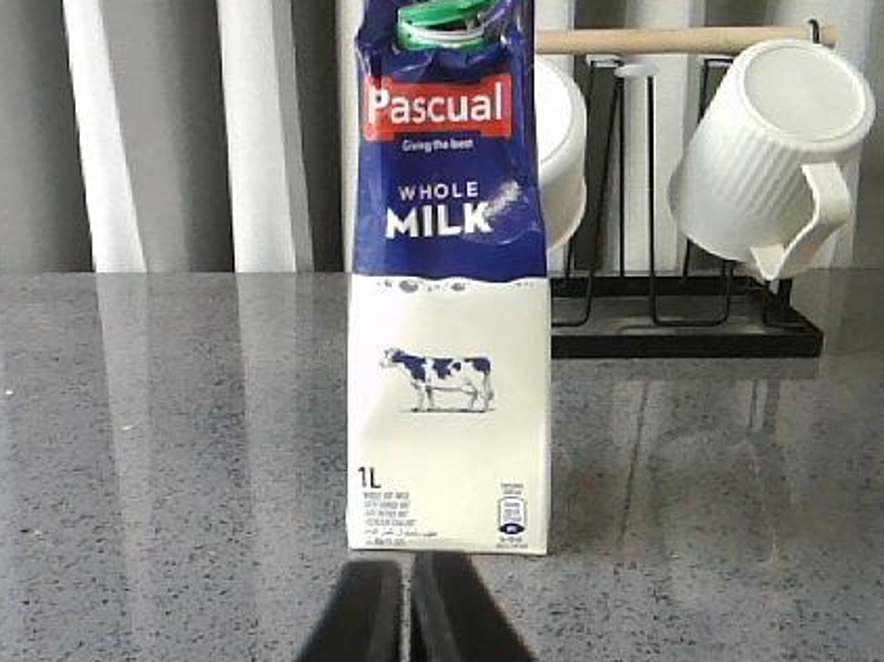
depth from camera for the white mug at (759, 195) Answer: The camera is 533 millimeters from the white mug at (759, 195).
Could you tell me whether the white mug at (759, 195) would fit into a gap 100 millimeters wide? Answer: yes
